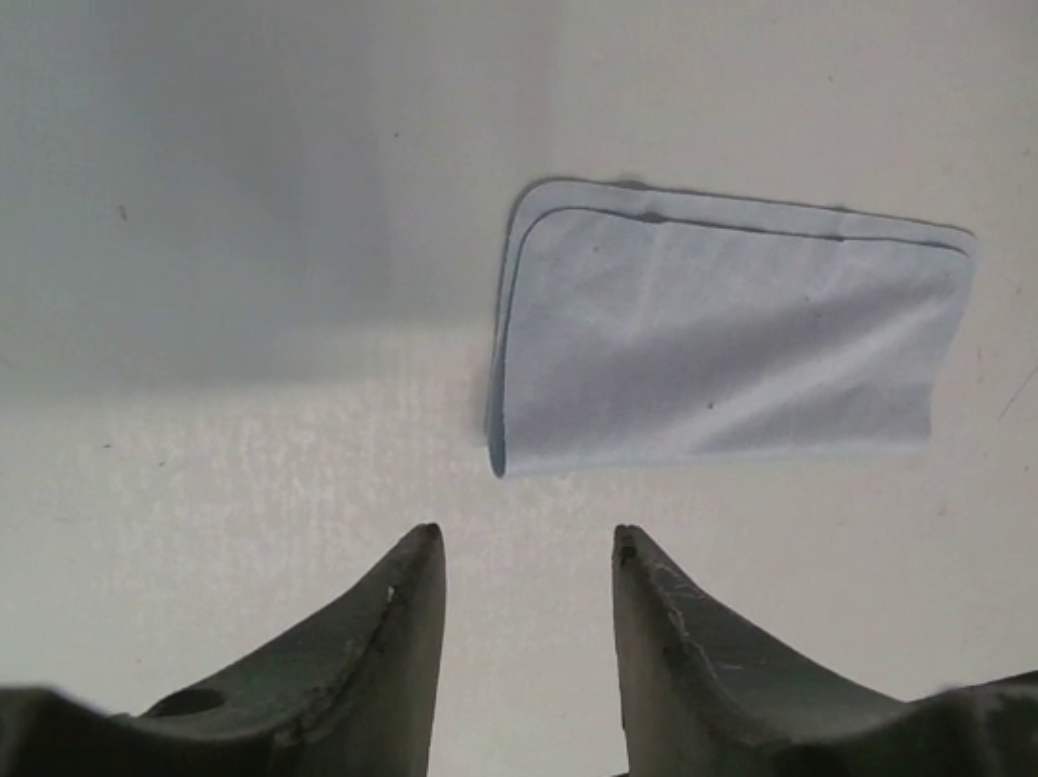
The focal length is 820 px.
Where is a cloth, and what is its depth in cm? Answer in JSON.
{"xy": [724, 328], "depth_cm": 20.8}
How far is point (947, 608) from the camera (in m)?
0.300
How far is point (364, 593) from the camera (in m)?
0.109
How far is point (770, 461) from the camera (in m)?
0.235
